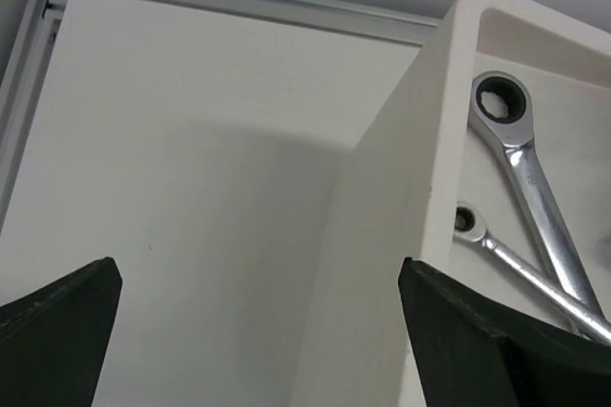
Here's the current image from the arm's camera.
Prompt: Give the along-axis distance from the fingertip plane to the silver wrench at x=507, y=135. (Unit: centimetres)
Response: 11.6 cm

Prompt: how far left or right do the fingers have to go to be in line with the silver wrench at x=507, y=135
(Unit: centimetres)
Response: Right 13.0 cm

